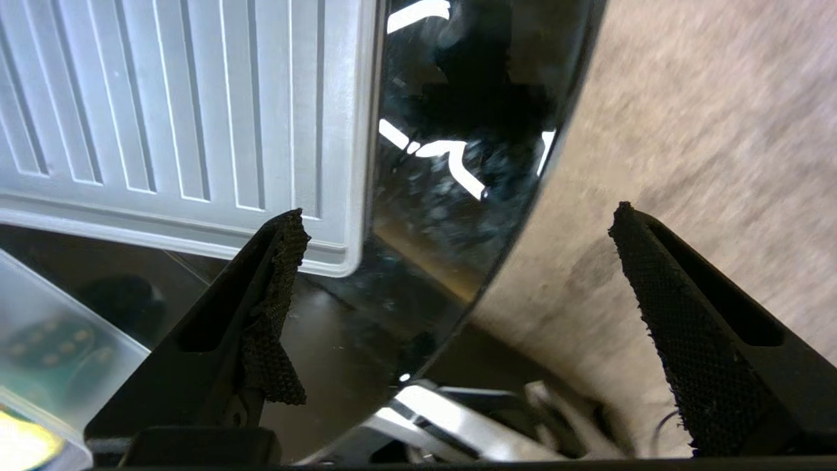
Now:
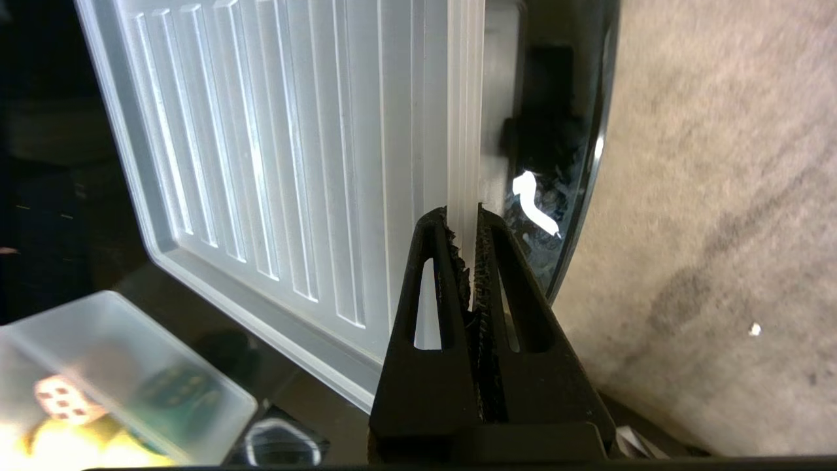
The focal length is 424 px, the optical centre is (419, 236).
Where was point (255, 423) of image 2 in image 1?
hidden
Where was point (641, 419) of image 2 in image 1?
[549, 374]
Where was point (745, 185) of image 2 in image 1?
[667, 162]
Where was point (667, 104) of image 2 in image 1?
[610, 74]
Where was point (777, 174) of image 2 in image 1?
[695, 155]
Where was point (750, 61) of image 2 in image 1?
[688, 42]
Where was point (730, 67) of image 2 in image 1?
[671, 44]
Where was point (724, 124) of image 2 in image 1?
[657, 101]
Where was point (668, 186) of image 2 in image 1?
[600, 156]
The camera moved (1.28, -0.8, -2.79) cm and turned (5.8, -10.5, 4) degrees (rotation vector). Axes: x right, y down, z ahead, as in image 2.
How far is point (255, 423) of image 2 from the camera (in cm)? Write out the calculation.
Match in image 1: hidden, so can't triangulate
Depth ≈ 33.8 cm
